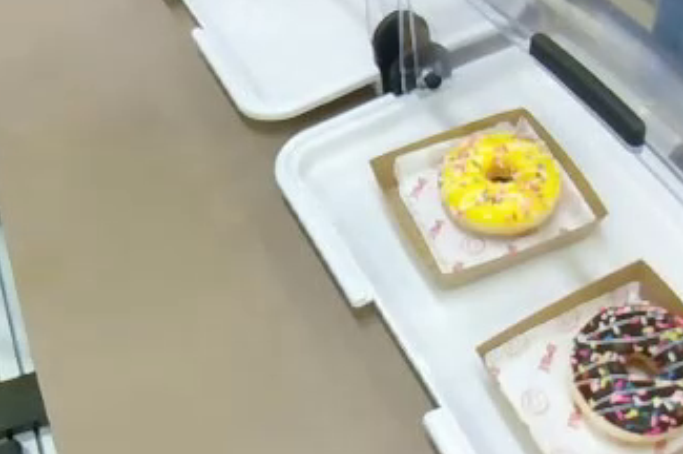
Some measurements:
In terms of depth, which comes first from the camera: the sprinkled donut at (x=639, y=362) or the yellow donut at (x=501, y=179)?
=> sprinkled donut
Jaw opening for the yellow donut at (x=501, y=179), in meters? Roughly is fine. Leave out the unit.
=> 0.09
